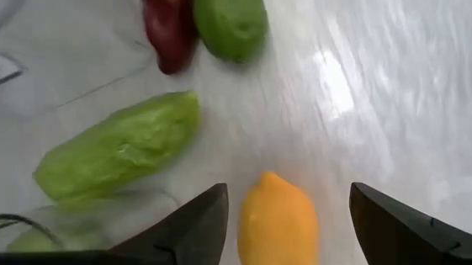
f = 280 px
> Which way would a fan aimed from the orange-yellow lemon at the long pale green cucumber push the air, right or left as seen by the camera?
Left
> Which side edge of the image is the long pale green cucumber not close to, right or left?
Right
